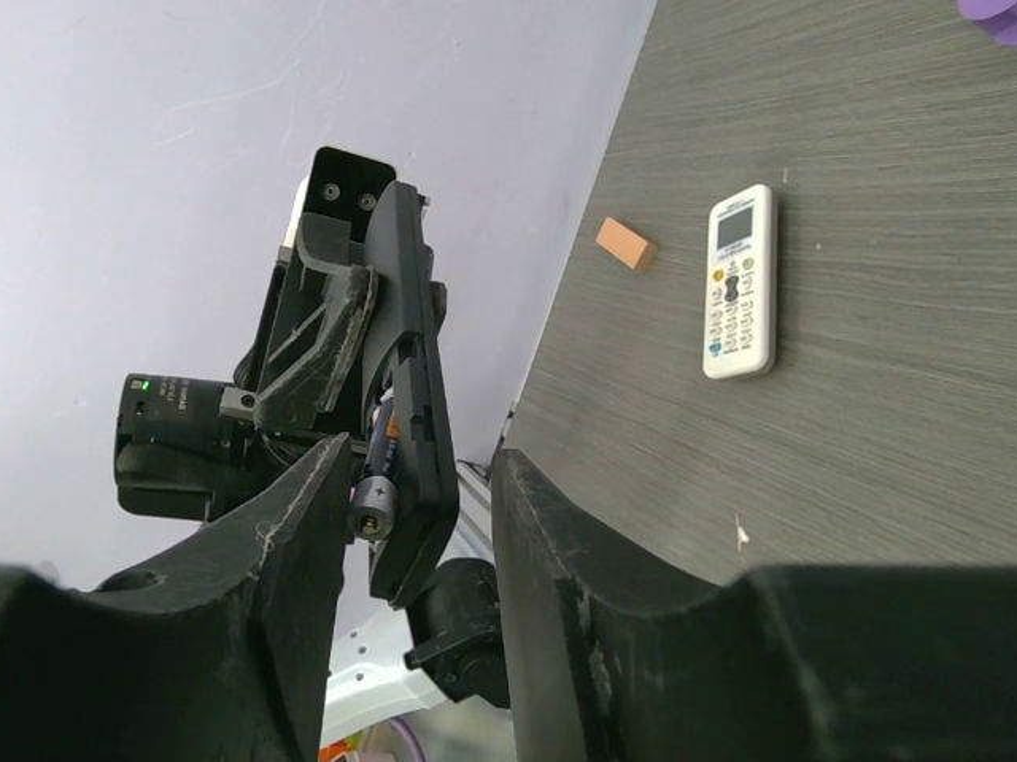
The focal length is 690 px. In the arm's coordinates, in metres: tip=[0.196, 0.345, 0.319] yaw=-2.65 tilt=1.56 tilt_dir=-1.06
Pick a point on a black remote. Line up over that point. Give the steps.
Black remote: pixel (415, 365)
Spot straight below the gripper: (418, 460)
Error right in the image ≈ 0.002 m
Error up in the image ≈ 0.024 m
Image right, in the arm's axes = (cos(yaw), sin(yaw)) = (cos(-2.65), sin(-2.65)) = (-0.882, -0.472)
Image up, in the arm's axes = (-sin(yaw), cos(yaw)) = (0.472, -0.882)
Move = error right × image right + error up × image up = 0.002 × (-0.882, -0.472) + 0.024 × (0.472, -0.882) = (0.010, -0.022) m
New position = tip + move = (0.196, 0.345) + (0.010, -0.022) = (0.206, 0.323) m
Distance to move = √(0.010² + (-0.022)²) = 0.024 m
Lined up already (within 0.02 m)? 0.024 ≥ 0.02, so no
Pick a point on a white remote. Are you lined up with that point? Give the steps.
White remote: pixel (739, 283)
Spot straight below the gripper: (418, 460)
Error right in the image ≈ -0.078 m (measured in the arm's xy plane; from this camera angle, the point appears right of the landing spot)
Error up in the image ≈ 0.253 m
Image right, in the arm's axes = (cos(yaw), sin(yaw)) = (cos(-2.65), sin(-2.65)) = (-0.882, -0.472)
Image up, in the arm's axes = (-sin(yaw), cos(yaw)) = (0.472, -0.882)
Move = error right × image right + error up × image up = -0.078 × (-0.882, -0.472) + 0.253 × (0.472, -0.882) = (0.188, -0.186) m
New position = tip + move = (0.196, 0.345) + (0.188, -0.186) = (0.384, 0.159) m
Distance to move = √(0.188² + (-0.186)²) = 0.264 m
Lined up (within 0.02 m)? 0.264 ≥ 0.02, so no
